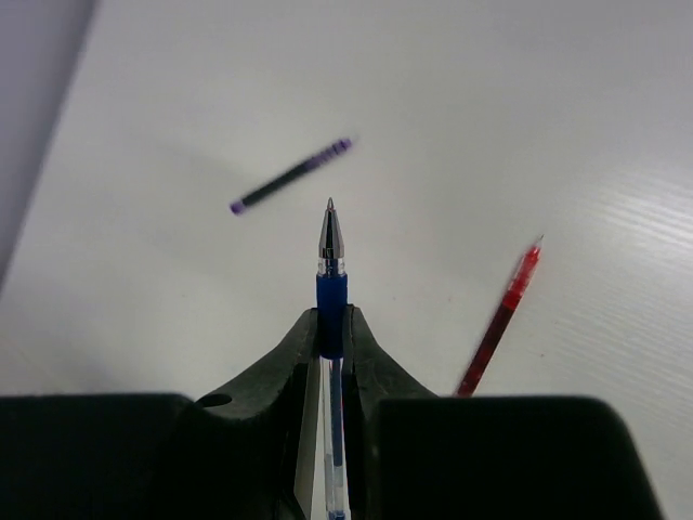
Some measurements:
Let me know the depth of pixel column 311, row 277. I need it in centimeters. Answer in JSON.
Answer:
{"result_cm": 32.3}
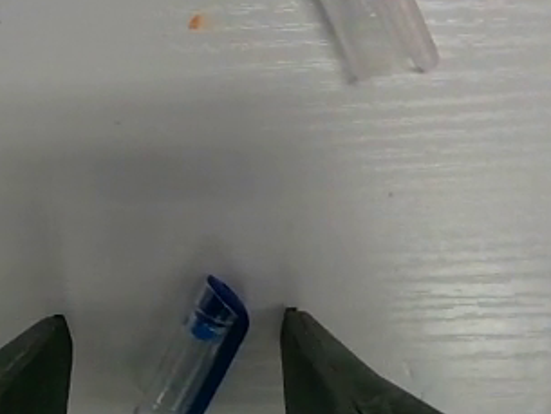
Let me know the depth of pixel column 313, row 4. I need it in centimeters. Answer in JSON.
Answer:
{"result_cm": 13.3}
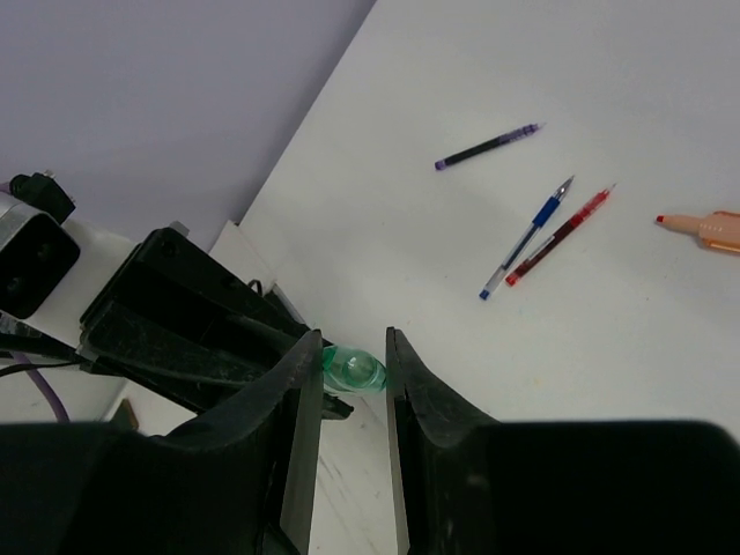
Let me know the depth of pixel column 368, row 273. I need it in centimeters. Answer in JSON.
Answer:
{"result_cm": 54.0}
